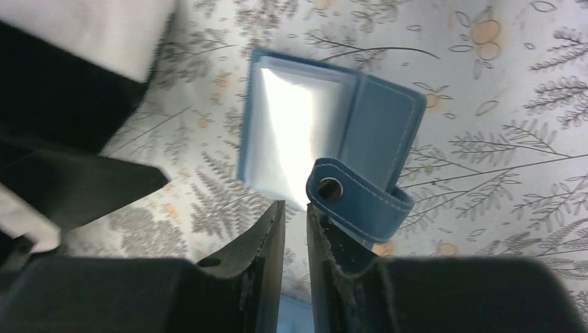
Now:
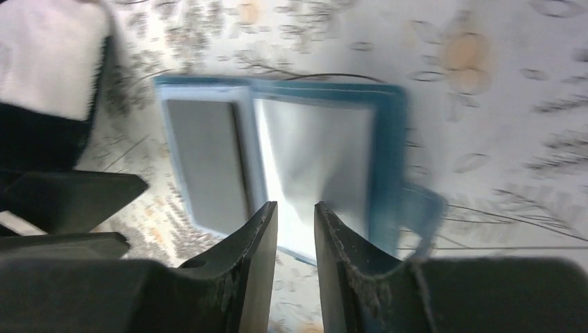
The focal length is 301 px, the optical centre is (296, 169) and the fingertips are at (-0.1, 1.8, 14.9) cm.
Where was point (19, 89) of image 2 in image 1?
[93, 45]
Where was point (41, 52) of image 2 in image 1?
[117, 15]
